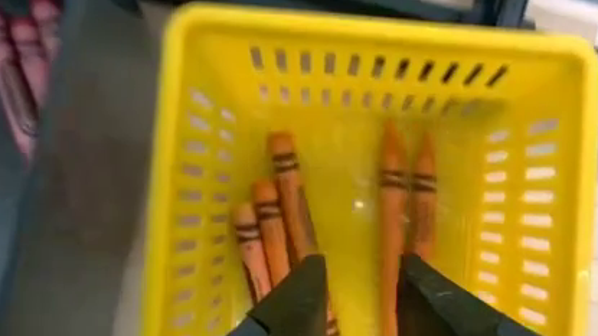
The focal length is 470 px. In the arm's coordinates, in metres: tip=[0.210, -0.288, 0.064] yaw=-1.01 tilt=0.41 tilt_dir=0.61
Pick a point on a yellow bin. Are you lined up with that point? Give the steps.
Yellow bin: at (369, 192)
Spot straight below the gripper: (358, 261)
Offset right in the picture: about 0.004 m
Offset up in the picture: about 0.025 m
Picture right, in the arm's axes = (cos(yaw), sin(yaw)) = (cos(-1.01), sin(-1.01)) = (0.532, -0.847)
Picture up, in the arm's axes = (-sin(yaw), cos(yaw)) = (0.847, 0.532)
Move = offset right * picture right + offset up * picture up = 0.004 * (0.532, -0.847) + 0.025 * (0.847, 0.532) = (0.023, 0.010) m
New position = tip + move = (0.210, -0.288) + (0.023, 0.010) = (0.233, -0.278) m
Length of the move = sqrt(0.023^2 + 0.010^2) = 0.025 m
Lined up (within 0.02 m)? 0.025 >= 0.02, so no
